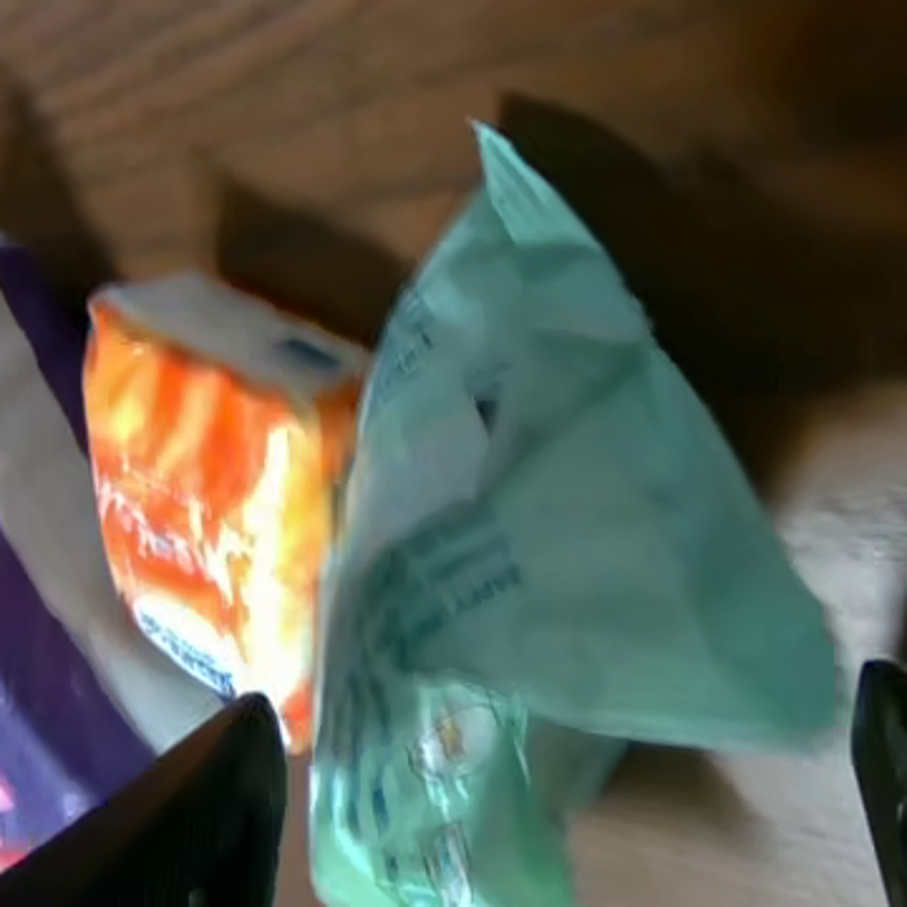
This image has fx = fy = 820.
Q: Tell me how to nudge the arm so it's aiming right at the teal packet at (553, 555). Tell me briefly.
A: Approximately 0.1 centimeters right and 2.4 centimeters up.
